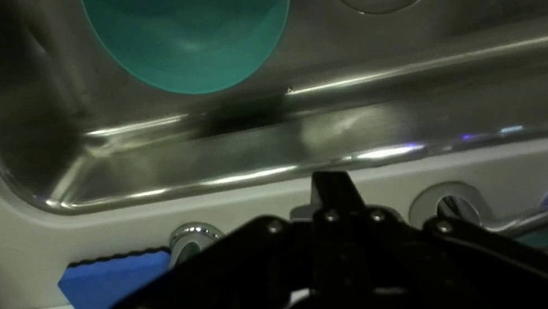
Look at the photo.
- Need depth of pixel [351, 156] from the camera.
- I'd say 13.3 in.
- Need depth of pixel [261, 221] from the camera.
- I'd say 4.8 in.
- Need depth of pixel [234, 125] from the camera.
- I'd say 16.6 in.
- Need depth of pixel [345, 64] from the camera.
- I'd say 16.8 in.
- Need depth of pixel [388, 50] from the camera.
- I'd say 16.6 in.
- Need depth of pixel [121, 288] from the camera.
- I'd say 14.2 in.
